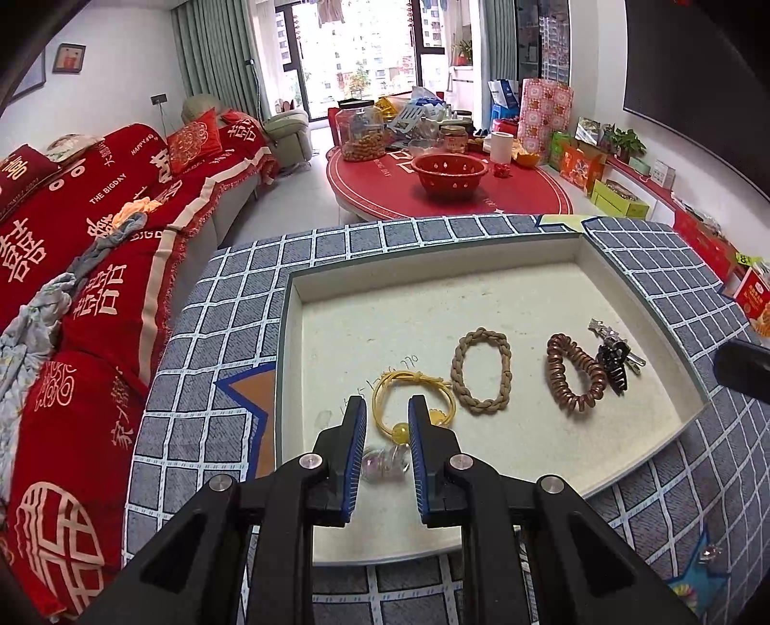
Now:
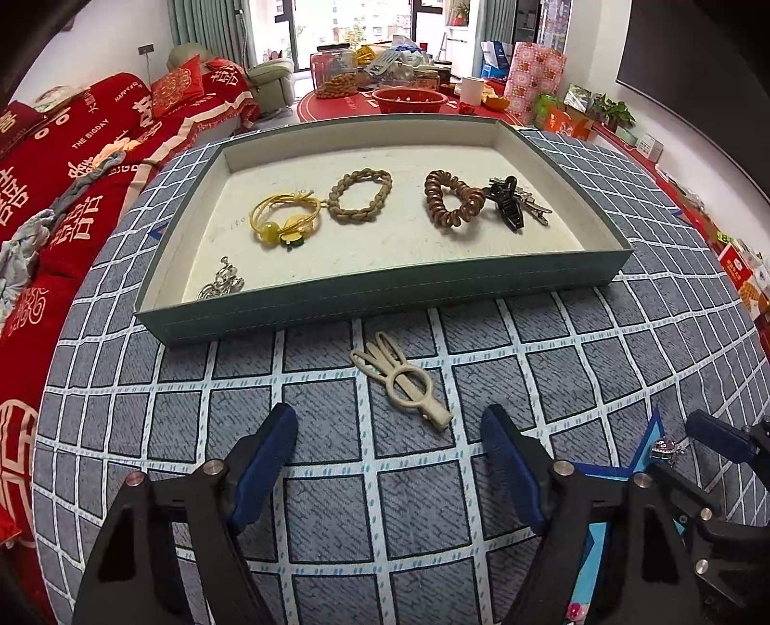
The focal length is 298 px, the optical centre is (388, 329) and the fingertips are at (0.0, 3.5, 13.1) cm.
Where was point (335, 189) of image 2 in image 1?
[456, 364]
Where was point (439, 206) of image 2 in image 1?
[567, 391]
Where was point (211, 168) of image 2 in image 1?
[287, 312]
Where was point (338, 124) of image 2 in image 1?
[429, 253]
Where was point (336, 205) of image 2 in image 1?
[466, 393]
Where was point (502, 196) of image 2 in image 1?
[613, 363]
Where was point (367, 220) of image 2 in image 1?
[499, 409]
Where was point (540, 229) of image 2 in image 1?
[635, 380]
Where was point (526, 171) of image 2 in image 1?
[616, 303]
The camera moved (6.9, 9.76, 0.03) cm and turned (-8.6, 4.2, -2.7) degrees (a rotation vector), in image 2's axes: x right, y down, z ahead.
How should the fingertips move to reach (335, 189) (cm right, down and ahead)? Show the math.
Match in image 1: (456, 364)
Lens distortion: too large to triangulate
Depth by eye ≈ 19.8 cm
Right of the camera ≈ -3.9 cm
Down from the camera ≈ -10.2 cm
Offset = (right, down, depth) - fingertips = (-3.9, -10.2, 19.8) - (0.0, 3.5, 13.1) = (-3.9, -13.7, 6.7) cm
Between the fingers? no
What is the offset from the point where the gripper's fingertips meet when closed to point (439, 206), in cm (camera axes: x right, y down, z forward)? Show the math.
Match in image 1: (567, 391)
Lens distortion: too large to triangulate
Depth by eye ≈ 18.0 cm
Right of the camera ≈ 3.3 cm
Down from the camera ≈ -8.0 cm
Offset = (right, down, depth) - fingertips = (3.3, -8.0, 18.0) - (0.0, 3.5, 13.1) = (3.3, -11.5, 4.9) cm
Between the fingers? no
